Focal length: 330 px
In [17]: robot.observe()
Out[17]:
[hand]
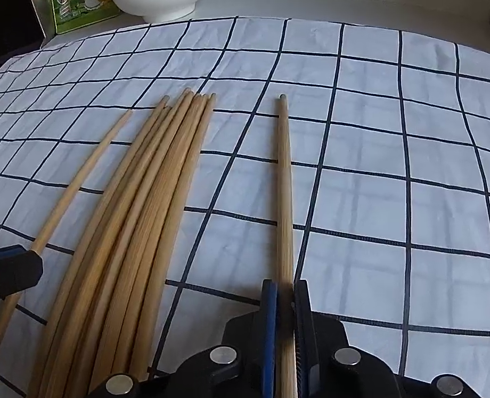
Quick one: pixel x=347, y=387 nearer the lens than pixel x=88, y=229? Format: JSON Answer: {"result": true}
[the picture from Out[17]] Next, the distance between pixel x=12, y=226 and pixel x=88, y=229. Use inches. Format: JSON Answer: {"result_in": 2.8}
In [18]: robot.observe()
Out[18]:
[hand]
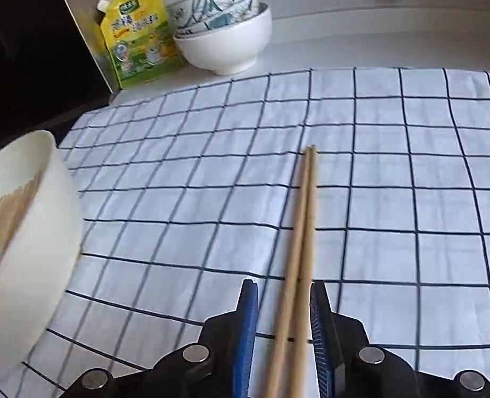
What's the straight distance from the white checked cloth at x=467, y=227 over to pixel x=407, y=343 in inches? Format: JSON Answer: {"result_in": 3.6}
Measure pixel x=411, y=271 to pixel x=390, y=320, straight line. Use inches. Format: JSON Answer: {"result_in": 1.3}
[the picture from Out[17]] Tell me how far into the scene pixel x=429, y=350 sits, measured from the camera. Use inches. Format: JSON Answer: {"result_in": 4.0}
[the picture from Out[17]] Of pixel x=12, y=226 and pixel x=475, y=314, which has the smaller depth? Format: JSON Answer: {"result": "pixel x=475, y=314"}
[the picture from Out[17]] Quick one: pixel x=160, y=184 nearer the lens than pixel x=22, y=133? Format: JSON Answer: {"result": true}
